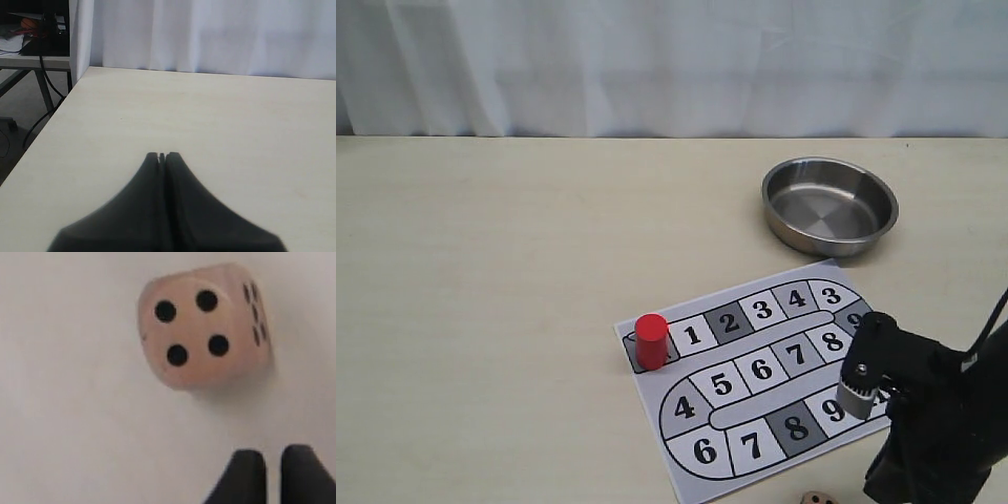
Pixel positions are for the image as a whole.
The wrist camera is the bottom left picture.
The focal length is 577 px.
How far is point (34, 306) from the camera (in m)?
0.183
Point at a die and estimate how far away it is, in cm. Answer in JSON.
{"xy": [204, 326], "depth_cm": 15.5}
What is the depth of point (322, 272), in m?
0.166
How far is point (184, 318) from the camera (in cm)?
15.5
